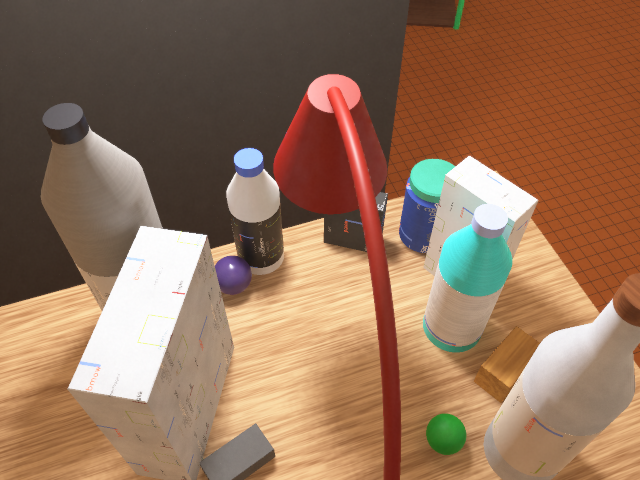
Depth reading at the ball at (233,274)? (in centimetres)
about 70.2 centimeters
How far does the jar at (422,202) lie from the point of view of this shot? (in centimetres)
about 69.8 centimeters
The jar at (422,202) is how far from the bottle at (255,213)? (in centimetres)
about 19.1 centimeters
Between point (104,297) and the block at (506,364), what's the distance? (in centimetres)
about 41.4 centimeters
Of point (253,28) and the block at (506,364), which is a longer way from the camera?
point (253,28)
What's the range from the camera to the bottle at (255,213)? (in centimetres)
about 65.8 centimeters
